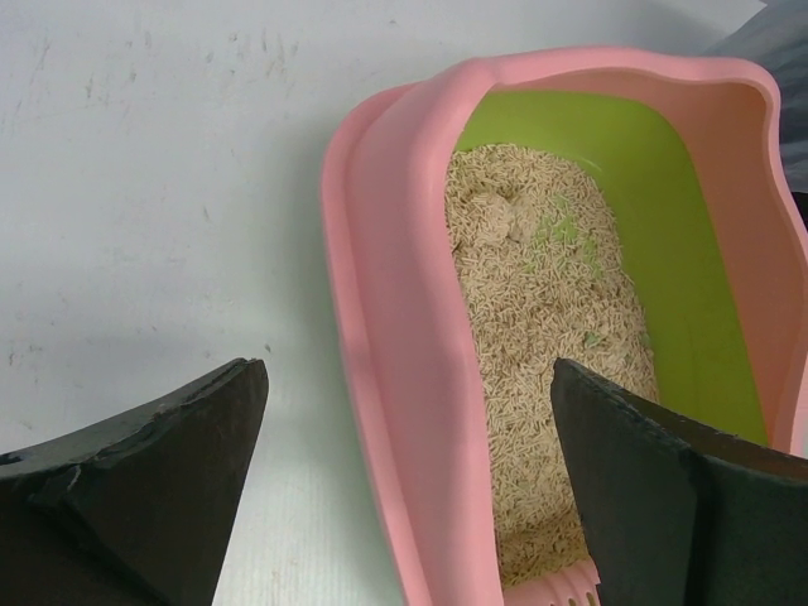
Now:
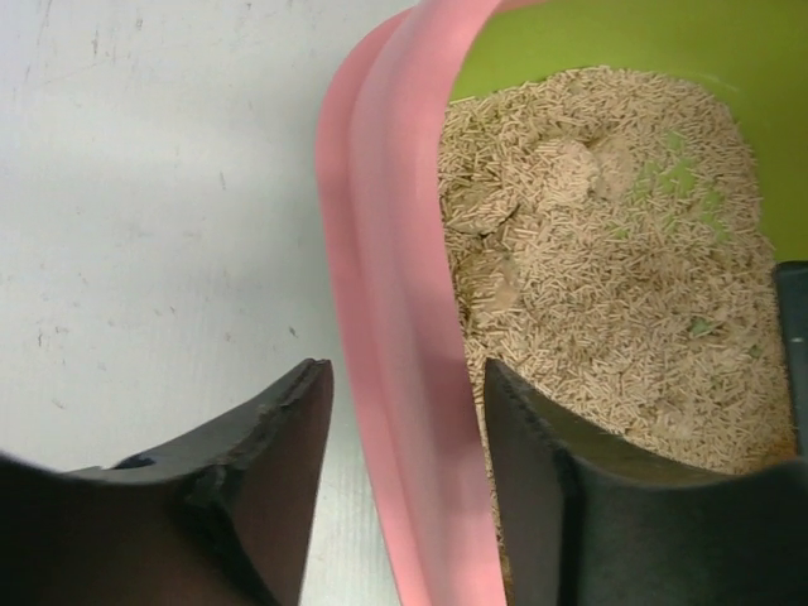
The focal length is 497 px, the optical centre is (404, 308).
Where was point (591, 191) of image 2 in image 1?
[508, 235]
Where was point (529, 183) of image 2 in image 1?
[468, 225]
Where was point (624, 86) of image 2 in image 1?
[526, 160]
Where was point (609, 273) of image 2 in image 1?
[524, 299]
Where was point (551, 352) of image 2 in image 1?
[490, 357]
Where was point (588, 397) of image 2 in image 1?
[519, 392]
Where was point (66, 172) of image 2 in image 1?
[51, 198]
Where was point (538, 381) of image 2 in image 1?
[483, 380]
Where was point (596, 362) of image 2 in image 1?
[522, 366]
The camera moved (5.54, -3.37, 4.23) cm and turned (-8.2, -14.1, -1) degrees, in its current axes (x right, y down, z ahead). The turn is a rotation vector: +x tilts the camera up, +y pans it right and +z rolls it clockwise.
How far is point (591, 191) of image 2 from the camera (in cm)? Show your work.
Same point in image 1: (508, 235)
Lens distortion: small
With the camera's turn undone = (508, 235) rotated by (8.2, 14.1, 1) degrees = (654, 153)
Disparity in x = 654 − 591 = 63 px
Pixels from centre = 654 − 404 = 250 px
Depth = (focal length × move right − pixels from centre × move ahead) ÷ disparity = (497 × 5.54 − 250 × 4.23) ÷ 63 = (2753.38 − 1057.5) ÷ 63 = 1695.88 ÷ 63 = 26.9 cm
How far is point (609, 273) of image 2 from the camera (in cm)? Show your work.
Same point in image 1: (524, 299)
Lens distortion: small
With the camera's turn undone = (524, 299) rotated by (8.2, 14.1, 1) degrees = (668, 226)
Disparity in x = 668 − 609 = 59 px
Pixels from centre = 668 − 404 = 264 px
Depth = (focal length × move right − pixels from centre × move ahead) ÷ disparity = (497 × 5.54 − 264 × 4.23) ÷ 59 = (2753.38 − 1116.72) ÷ 59 = 1636.66 ÷ 59 = 27.7 cm
